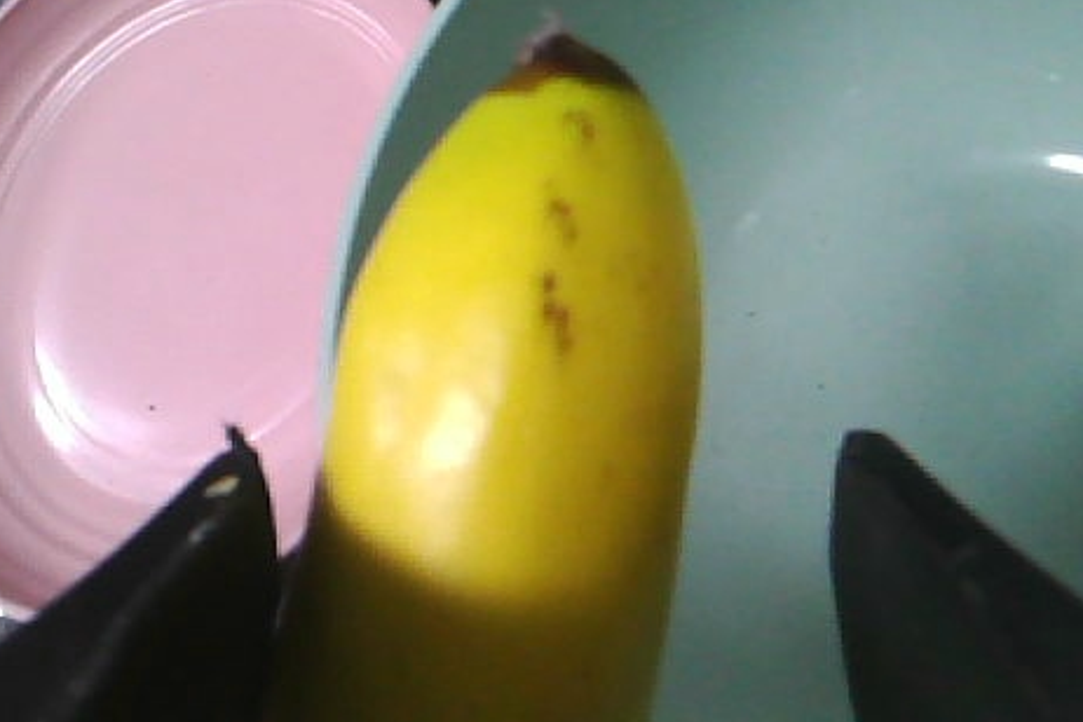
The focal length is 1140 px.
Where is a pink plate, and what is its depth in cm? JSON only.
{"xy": [106, 251], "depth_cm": 34.2}
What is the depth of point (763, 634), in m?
0.217
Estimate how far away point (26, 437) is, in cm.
32.7
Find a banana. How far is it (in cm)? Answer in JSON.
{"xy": [470, 634], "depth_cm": 9.7}
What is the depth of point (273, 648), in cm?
11.4
